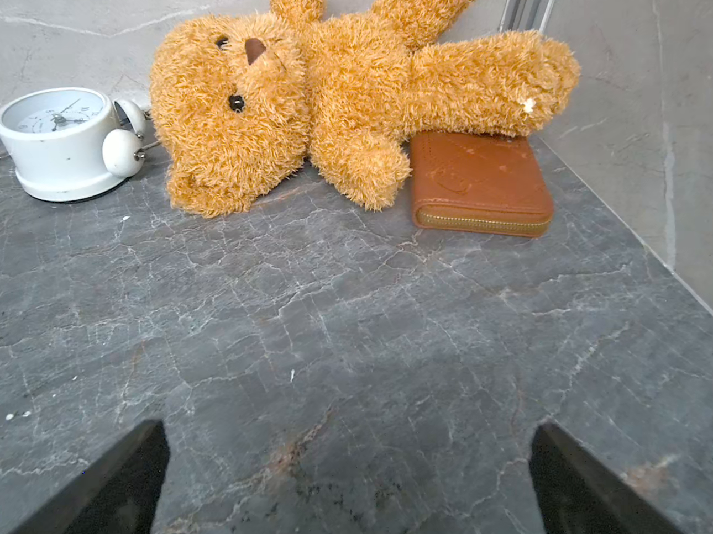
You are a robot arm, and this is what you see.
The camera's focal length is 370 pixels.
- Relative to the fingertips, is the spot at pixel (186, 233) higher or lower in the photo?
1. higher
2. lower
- 1.
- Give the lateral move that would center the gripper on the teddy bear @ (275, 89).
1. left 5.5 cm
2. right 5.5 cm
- 1.
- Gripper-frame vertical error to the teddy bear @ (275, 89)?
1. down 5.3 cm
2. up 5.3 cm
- 2.
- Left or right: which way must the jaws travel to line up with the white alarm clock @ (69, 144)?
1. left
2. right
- 1.
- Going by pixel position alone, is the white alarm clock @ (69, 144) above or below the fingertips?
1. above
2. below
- 1.
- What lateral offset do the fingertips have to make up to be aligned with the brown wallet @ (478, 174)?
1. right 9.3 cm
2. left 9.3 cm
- 1.
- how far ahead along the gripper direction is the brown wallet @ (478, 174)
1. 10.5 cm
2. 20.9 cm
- 2.
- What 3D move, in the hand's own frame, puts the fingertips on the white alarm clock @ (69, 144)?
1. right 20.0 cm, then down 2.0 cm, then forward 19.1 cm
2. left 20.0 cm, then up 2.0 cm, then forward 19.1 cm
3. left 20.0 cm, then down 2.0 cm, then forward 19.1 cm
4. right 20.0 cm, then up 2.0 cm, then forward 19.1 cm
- 2.
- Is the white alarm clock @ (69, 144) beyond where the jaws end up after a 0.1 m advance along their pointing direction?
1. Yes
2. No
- 1.
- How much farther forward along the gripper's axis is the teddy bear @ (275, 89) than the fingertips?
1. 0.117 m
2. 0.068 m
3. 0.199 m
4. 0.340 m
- 3.
